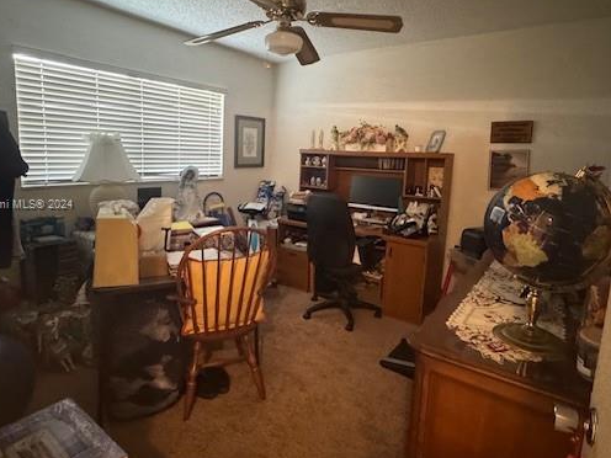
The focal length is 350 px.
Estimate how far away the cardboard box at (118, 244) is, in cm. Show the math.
Opposite edges: (123, 210), (122, 286)
True size ≈ 34.0 cm
Size in the image = √((123 - 122)² + (286 - 210)²) = 76 px
Distance = focal length × true size / size in the image = 350 × 34.0 / 76 = 156.6 cm
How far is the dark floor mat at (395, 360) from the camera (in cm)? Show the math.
Opposite edges: (403, 337), (403, 376)
True size ≈ 25.3 cm
Size in the image = 376 - 337 = 39 px
Distance = focal length × true size / size in the image = 350 × 25.3 / 39 = 227.1 cm
